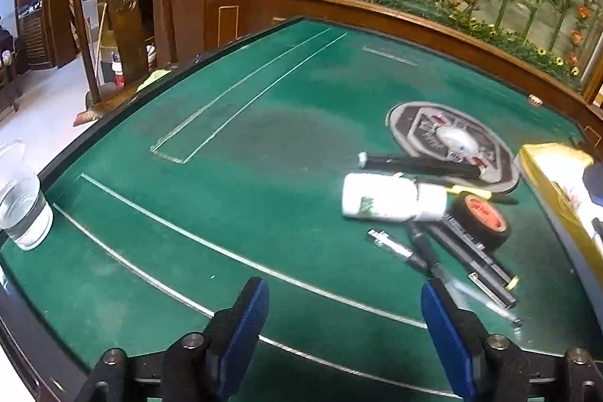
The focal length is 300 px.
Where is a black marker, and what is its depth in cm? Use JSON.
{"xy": [480, 274], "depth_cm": 21.4}
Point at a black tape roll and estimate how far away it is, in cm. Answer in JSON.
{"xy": [477, 216], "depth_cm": 22.8}
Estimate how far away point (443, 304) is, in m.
0.096
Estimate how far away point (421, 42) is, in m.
1.162
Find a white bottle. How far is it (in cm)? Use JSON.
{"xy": [371, 196], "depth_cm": 21.6}
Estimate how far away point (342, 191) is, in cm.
25.8
